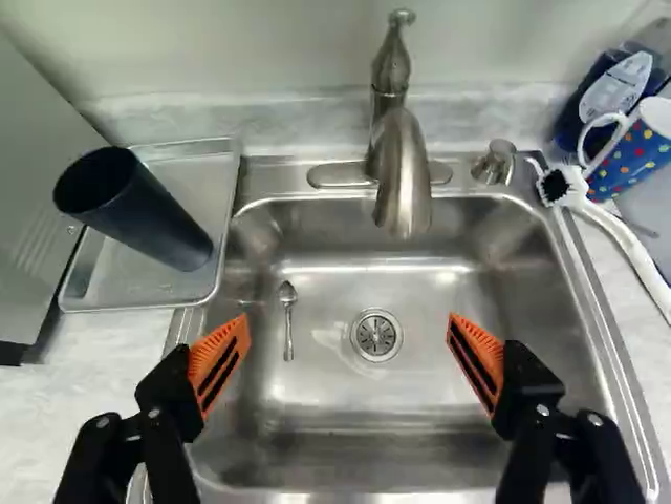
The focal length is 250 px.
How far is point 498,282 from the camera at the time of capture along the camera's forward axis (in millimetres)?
511

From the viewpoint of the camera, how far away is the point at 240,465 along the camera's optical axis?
32.8cm

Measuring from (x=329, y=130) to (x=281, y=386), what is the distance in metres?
0.505

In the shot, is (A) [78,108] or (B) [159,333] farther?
(A) [78,108]

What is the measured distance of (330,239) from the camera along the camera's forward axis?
0.550 metres

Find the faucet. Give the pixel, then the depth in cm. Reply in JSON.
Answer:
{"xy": [404, 174], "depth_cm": 20.5}

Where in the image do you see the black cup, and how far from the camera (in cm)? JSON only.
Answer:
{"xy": [147, 215], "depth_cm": 27.0}

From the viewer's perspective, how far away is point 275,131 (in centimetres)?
47.1

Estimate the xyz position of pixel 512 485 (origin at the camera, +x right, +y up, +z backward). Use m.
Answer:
(0.054, -0.072, -0.080)

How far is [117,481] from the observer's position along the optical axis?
0.317 ft

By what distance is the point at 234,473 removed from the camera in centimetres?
30.8

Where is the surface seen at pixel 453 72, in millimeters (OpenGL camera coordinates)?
(177, 311, -409)

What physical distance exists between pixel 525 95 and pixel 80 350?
81.5cm

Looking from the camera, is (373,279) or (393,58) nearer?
(393,58)

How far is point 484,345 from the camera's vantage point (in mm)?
139

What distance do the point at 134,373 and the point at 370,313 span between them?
0.412 metres

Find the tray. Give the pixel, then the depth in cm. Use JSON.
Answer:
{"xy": [106, 277], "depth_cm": 38.4}

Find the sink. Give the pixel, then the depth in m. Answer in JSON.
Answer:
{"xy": [356, 421], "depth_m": 0.466}

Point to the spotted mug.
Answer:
[635, 153]

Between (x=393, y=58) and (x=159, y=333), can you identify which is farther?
(x=159, y=333)

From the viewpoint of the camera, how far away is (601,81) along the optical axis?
0.352m

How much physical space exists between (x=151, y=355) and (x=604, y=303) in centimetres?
66.3
